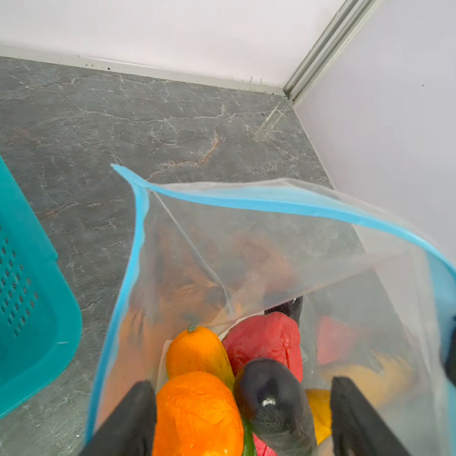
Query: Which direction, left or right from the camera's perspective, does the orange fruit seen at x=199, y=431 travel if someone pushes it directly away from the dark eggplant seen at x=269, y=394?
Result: left
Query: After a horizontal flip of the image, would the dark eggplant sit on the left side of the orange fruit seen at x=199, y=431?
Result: yes
